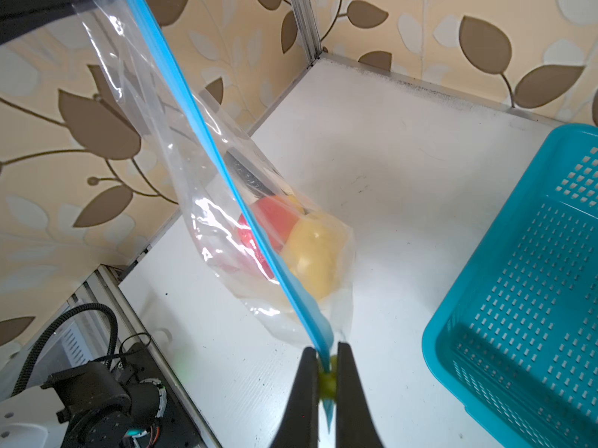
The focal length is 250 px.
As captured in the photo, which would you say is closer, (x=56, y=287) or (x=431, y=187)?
(x=431, y=187)

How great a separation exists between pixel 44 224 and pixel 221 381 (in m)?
0.411

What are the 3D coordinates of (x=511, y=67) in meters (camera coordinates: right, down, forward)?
(0.381, -0.264, 0.406)

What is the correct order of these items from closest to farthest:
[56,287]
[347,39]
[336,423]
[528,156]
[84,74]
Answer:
[336,423] → [528,156] → [84,74] → [56,287] → [347,39]

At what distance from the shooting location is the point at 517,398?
285 millimetres

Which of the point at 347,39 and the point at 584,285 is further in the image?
the point at 347,39

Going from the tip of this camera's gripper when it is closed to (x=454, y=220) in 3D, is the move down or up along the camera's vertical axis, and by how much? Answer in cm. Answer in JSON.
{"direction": "up", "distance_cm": 5.3}

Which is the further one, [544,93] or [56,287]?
[56,287]

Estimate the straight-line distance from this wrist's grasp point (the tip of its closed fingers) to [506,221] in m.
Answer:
0.298

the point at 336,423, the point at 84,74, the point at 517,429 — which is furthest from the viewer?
the point at 84,74

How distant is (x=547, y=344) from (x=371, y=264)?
0.798 feet

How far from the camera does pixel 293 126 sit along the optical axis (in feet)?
1.953

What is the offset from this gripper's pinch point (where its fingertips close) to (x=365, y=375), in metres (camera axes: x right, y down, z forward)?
(0.087, 0.153, 0.257)

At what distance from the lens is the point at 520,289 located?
32.2 cm

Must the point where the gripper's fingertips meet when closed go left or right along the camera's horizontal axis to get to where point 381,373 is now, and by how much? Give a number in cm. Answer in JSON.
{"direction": "right", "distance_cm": 10.7}

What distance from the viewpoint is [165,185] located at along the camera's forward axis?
61.7cm

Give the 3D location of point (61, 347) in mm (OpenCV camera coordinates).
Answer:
(-456, 223, 549)

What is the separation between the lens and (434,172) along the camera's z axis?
17.13 inches

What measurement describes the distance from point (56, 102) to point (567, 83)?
32.24 inches

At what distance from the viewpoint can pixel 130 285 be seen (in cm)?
56.2

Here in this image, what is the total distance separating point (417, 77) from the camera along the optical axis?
552mm

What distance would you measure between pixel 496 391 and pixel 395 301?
0.500 feet

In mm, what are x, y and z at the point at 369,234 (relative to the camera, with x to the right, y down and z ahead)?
(126, 17, 431)

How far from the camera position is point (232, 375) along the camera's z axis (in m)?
0.419

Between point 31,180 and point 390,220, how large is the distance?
1.958 feet

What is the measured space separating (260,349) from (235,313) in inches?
3.01

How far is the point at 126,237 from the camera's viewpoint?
0.616 meters
